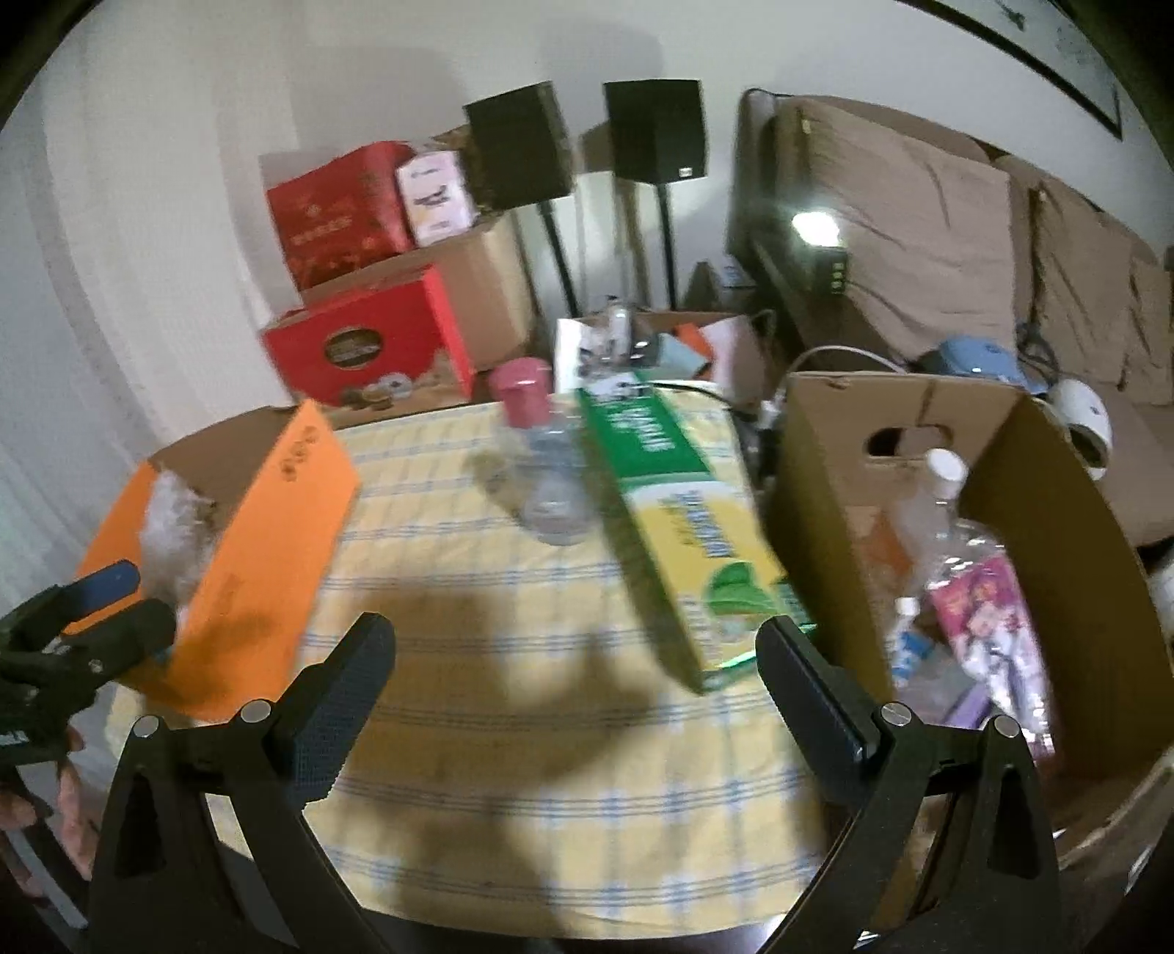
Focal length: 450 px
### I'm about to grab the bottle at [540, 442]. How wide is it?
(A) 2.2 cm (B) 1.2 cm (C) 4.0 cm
C

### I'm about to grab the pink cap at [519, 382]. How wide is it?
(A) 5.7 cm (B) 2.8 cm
B

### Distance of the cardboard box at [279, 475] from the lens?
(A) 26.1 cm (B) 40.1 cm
A

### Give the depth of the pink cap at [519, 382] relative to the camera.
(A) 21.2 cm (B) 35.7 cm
A

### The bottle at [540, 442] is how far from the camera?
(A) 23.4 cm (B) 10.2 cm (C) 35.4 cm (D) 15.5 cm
A

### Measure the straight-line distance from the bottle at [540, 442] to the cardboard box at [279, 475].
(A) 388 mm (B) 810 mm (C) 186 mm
C

